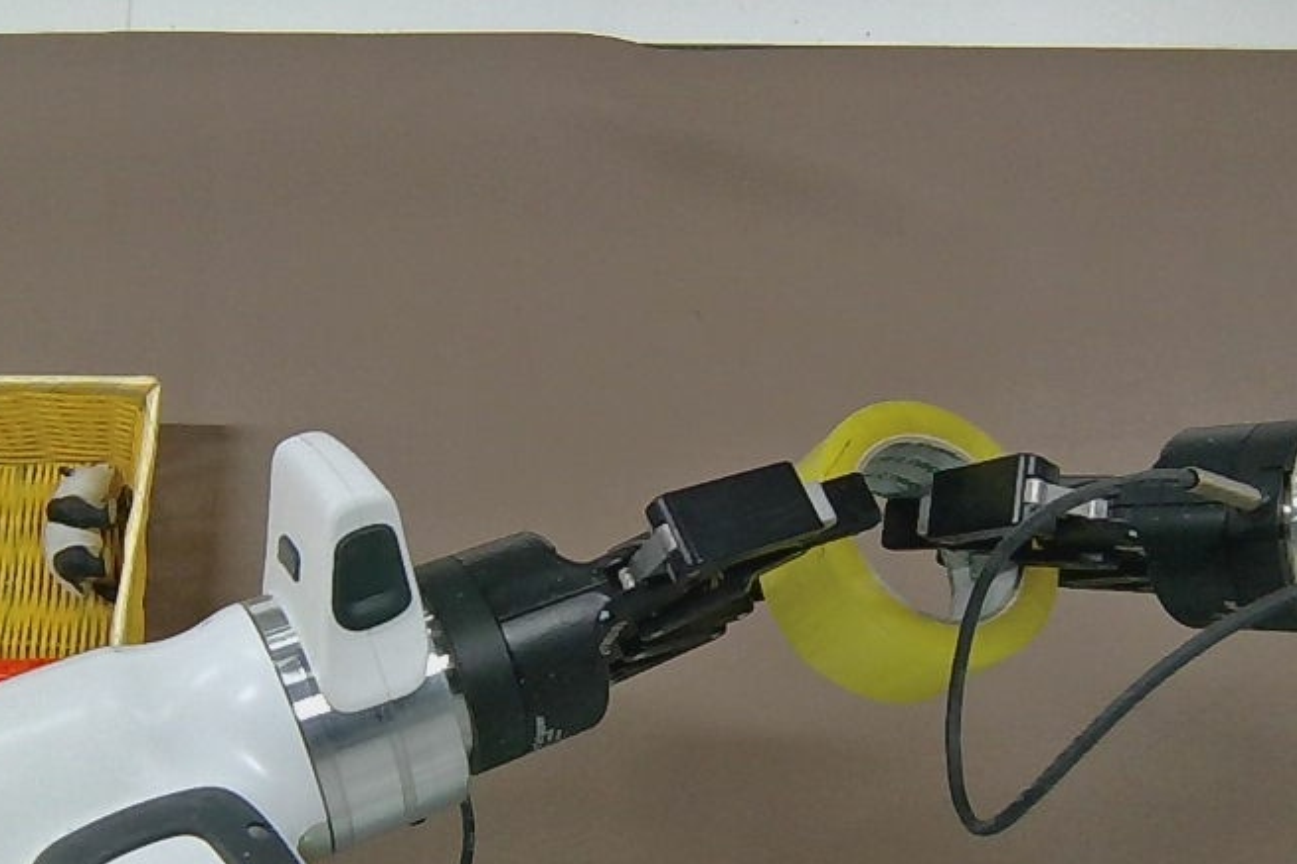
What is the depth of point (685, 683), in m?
0.87
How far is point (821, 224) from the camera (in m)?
0.92
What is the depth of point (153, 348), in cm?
89.3
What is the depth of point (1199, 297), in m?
0.91
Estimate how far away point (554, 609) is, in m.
0.46
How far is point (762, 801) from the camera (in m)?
0.86
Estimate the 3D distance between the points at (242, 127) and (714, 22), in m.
0.33
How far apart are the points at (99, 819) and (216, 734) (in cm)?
4.0
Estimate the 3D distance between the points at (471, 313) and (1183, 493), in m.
0.55
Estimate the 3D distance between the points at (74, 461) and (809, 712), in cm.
49.3
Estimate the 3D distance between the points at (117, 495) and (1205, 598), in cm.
66.5
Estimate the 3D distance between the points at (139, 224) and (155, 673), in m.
0.59
